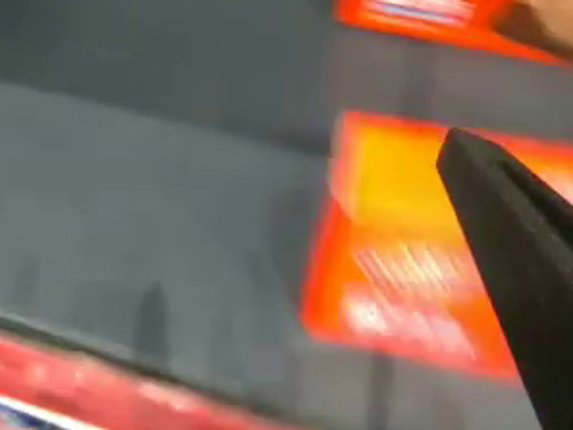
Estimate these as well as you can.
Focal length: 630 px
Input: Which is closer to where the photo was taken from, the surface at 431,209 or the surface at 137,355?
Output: The surface at 431,209
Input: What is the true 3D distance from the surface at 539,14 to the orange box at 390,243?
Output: 8.9 inches
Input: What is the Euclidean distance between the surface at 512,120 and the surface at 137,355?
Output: 9.7 inches
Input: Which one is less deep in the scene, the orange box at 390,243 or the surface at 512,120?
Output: The orange box at 390,243
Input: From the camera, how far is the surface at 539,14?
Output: 15.7 inches
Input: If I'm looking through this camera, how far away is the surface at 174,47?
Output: 15.1 inches
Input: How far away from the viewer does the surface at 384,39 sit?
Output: 16.2 inches
